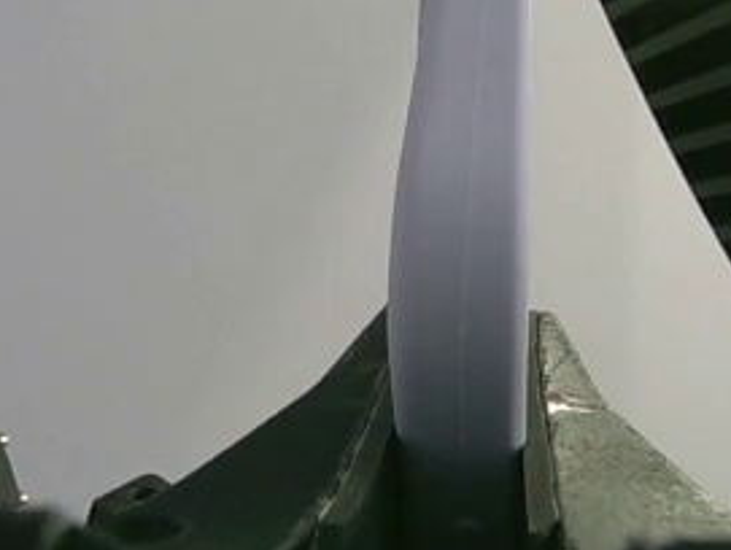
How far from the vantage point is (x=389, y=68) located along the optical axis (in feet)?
2.832

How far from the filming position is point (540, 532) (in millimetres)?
75

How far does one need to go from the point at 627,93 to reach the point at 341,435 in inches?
35.24

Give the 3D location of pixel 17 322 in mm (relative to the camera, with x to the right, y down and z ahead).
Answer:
(-241, 32, 785)

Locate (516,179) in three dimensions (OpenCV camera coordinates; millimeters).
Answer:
(13, -8, 91)

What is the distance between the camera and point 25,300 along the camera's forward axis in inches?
30.96

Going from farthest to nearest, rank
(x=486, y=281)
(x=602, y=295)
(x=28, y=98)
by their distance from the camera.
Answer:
(x=602, y=295)
(x=28, y=98)
(x=486, y=281)

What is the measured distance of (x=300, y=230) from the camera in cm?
84.0

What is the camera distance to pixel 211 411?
0.817 m

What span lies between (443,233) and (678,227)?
897 millimetres

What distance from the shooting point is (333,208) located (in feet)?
2.778

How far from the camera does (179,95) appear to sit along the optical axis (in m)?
0.819

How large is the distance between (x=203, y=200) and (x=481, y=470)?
74.1 centimetres

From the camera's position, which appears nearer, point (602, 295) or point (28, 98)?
point (28, 98)

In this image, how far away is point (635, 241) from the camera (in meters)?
0.929

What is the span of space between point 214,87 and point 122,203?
0.111m

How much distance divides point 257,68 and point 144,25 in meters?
0.089

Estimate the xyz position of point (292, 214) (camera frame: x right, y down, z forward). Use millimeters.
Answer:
(-54, -48, 838)

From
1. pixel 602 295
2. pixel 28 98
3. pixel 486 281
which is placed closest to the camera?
pixel 486 281

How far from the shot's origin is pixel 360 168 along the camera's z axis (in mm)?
854

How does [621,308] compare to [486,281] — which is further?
[621,308]

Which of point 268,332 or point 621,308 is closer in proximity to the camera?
point 268,332

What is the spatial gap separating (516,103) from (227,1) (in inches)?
30.37
